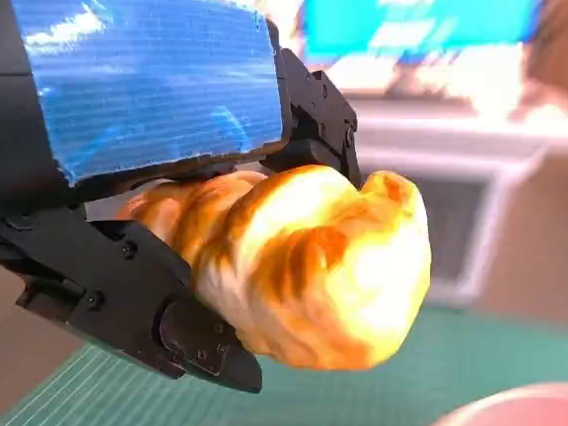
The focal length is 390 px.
| est. distance the bowl at column 517, row 422 to pixel column 159, row 402 | 0.212 metres |
| lens-to-pixel column 427, row 321 distance | 0.342 metres |
| camera range to the bowl at column 517, row 422 | 0.151 metres |
| camera range to pixel column 188, row 393 | 0.267 metres |
| pixel column 101, row 383 distance from viewpoint | 0.272 metres |
